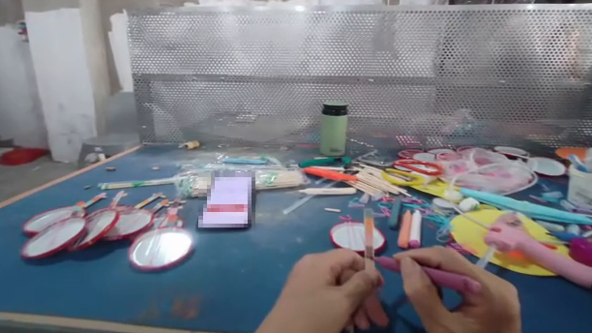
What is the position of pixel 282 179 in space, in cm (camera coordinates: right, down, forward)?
(-2.7, 2.8, 62.6)

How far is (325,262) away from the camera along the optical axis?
31.5cm

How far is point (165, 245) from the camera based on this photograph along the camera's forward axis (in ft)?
1.42

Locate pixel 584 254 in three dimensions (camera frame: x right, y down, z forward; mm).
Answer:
(344, 133, 404)

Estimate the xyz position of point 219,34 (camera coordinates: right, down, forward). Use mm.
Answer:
(-228, -507, 790)

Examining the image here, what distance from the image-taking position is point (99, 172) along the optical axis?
71.5 cm

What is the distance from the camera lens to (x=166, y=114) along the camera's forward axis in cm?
88.0

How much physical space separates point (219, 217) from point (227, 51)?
644mm

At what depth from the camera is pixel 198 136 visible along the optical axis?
90.8 cm

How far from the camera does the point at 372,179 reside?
0.65 m

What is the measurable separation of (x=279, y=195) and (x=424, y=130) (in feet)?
2.14

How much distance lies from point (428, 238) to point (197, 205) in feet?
1.17

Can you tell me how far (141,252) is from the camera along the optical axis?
42.0 centimetres

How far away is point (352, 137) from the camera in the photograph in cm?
99.0

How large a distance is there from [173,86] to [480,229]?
82.4cm

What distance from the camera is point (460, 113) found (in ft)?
3.24
